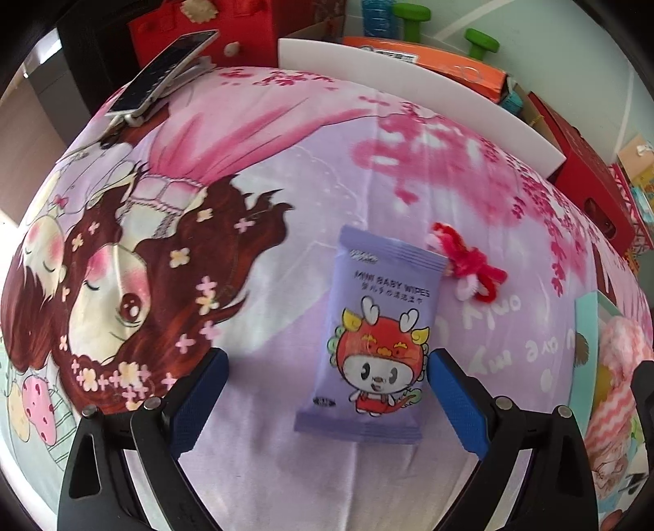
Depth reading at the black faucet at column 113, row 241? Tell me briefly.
I can't find the black faucet in this picture.
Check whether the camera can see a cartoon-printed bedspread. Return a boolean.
True
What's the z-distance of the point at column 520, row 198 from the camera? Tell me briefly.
Approximately 18.0 cm.
